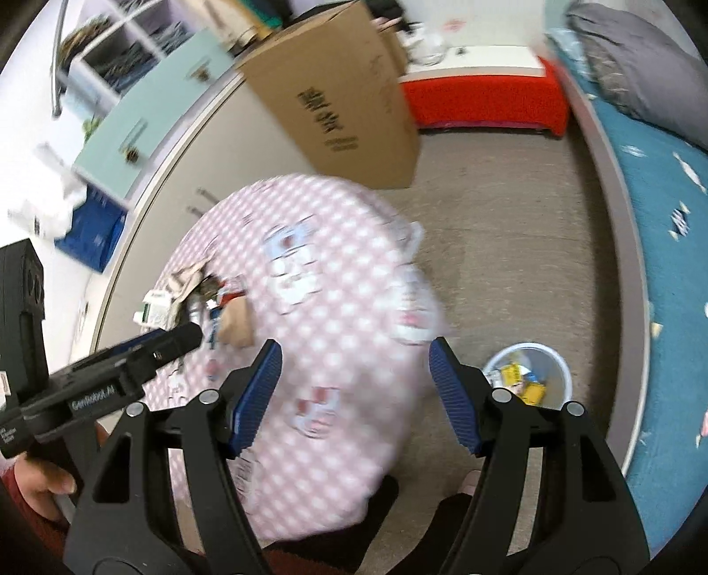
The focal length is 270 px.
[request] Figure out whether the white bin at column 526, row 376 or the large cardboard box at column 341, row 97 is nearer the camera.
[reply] The white bin.
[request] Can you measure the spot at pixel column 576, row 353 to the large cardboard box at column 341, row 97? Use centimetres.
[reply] Around 120.3cm.
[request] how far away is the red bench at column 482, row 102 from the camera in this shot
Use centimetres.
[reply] Around 96.7cm.
